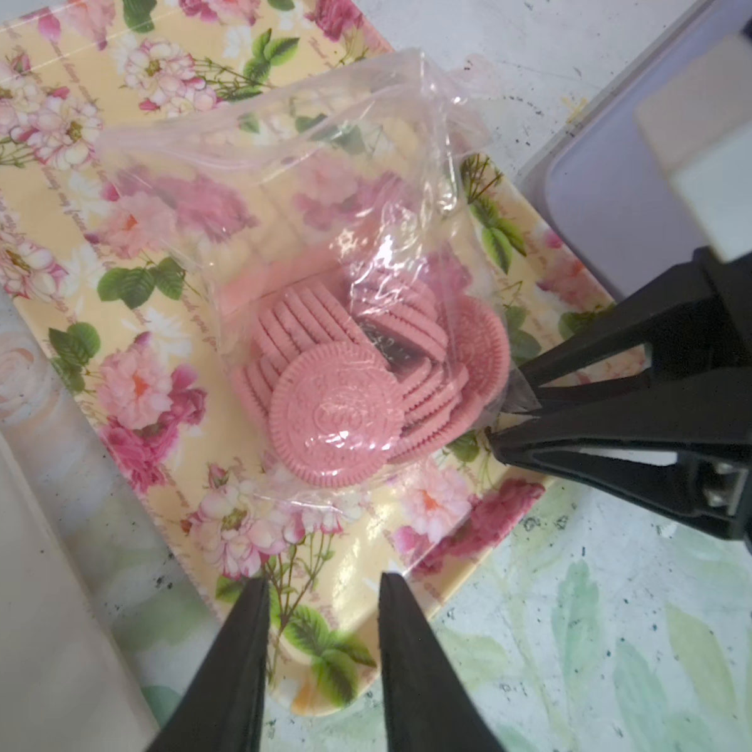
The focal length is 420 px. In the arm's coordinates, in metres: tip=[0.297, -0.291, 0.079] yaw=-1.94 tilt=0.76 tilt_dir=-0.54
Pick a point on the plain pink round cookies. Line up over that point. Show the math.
Plain pink round cookies: at (329, 417)
Where the gripper would land: (300, 556)
Gap right in the image ≈ 0.004 m
Gap up in the image ≈ 0.045 m
Image right, in the arm's axes = (cos(yaw), sin(yaw)) = (cos(-1.94), sin(-1.94)) = (-0.361, -0.933)
Image up, in the arm's axes = (-sin(yaw), cos(yaw)) = (0.933, -0.361)
Move = gap right × image right + gap up × image up = 0.004 × (-0.361, -0.933) + 0.045 × (0.933, -0.361) = (0.041, -0.020) m
New position = tip + move = (0.297, -0.291) + (0.041, -0.020) = (0.338, -0.311) m
Distance to move = √(0.041² + (-0.020)²) = 0.046 m
Lined up to begin with (within 0.02 m)? 0.046 ≥ 0.02, so no
